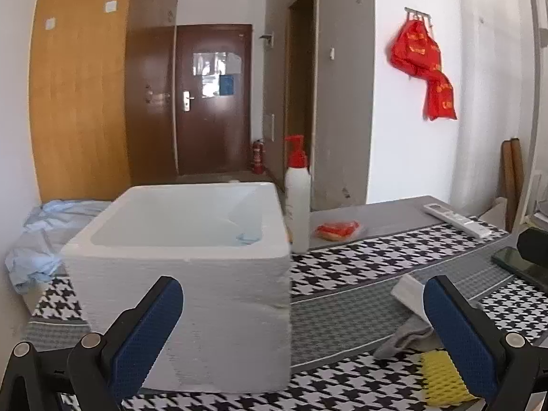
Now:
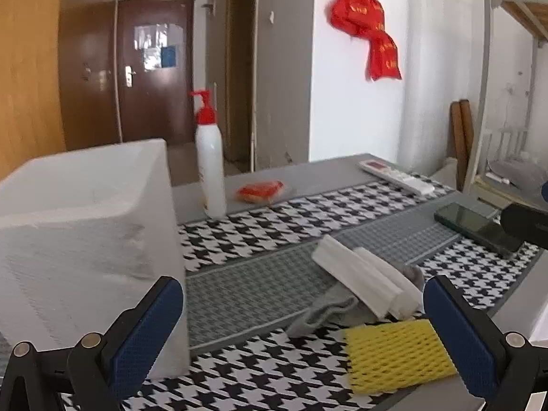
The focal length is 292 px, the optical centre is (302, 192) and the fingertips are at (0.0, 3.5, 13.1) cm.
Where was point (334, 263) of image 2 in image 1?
[411, 297]
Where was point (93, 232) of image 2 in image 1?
[249, 270]
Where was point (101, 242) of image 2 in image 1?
[253, 278]
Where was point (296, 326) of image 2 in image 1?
[384, 350]
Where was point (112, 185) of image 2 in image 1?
[233, 223]
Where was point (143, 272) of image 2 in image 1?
[283, 303]
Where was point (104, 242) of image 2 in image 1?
[258, 278]
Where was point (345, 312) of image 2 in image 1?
[422, 339]
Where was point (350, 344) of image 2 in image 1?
[426, 366]
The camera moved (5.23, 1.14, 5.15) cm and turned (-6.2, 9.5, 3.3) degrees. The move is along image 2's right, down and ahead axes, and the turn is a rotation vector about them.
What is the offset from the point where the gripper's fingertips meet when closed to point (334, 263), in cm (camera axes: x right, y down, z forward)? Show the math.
In image 1: (411, 297)
Lens distortion: too large to triangulate
Estimated depth ≈ 31.6 cm
Right of the camera ≈ 3.6 cm
Down from the camera ≈ 7.8 cm
Offset = (right, down, depth) − fingertips = (3.6, 7.8, 31.6) − (0.0, 3.5, 13.1) = (3.6, 4.3, 18.5) cm
Would closing now pinch that exact spot? no
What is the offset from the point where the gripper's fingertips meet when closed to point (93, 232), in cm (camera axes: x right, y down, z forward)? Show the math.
In image 1: (249, 270)
Lens distortion: too large to triangulate
Estimated depth ≈ 12.9 cm
Right of the camera ≈ -11.5 cm
Down from the camera ≈ 2.2 cm
Offset = (right, down, depth) − fingertips = (-11.5, 2.2, 12.9) − (0.0, 3.5, 13.1) = (-11.5, -1.3, -0.2) cm
Would closing now pinch that exact spot? no
